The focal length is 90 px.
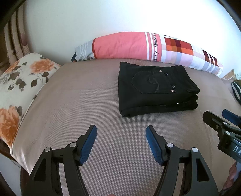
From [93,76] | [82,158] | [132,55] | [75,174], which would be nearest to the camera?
[75,174]

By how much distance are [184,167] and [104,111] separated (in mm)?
230

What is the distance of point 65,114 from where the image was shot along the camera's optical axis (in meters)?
0.252

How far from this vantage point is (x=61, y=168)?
0.471ft

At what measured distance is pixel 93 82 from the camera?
13.73 inches

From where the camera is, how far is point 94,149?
18.5 cm

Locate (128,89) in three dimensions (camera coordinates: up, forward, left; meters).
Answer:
(0.038, 0.272, -0.021)

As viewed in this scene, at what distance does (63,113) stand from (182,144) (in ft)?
1.151

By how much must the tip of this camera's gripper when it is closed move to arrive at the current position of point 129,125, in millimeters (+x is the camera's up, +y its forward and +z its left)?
(-23, 92, -21)

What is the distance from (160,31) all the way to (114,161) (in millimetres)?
614

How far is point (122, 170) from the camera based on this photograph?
0.502ft

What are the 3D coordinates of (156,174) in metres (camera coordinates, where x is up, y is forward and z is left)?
(-0.151, 0.139, -0.074)

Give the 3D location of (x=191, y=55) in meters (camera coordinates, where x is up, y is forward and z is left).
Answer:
(0.253, 0.348, -0.386)

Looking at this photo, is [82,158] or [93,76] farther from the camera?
[93,76]

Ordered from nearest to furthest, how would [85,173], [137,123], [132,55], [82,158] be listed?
[82,158]
[85,173]
[137,123]
[132,55]

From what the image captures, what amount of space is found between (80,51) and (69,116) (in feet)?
1.462

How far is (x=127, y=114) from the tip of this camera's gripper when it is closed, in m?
0.101

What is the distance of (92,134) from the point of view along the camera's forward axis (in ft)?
0.326

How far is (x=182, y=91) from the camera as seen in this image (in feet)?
0.754

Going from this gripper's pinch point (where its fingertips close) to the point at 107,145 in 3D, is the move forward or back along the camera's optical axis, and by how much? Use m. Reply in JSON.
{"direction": "forward", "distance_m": 0.062}

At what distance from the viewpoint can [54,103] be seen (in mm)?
287

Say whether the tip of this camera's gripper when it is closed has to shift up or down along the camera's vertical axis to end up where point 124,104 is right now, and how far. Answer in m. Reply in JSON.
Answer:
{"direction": "up", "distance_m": 0.031}

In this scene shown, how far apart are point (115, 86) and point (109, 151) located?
215mm

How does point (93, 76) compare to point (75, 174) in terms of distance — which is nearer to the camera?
point (75, 174)

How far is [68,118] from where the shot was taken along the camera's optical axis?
241 millimetres

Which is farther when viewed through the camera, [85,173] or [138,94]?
[138,94]

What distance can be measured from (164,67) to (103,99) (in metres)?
0.266
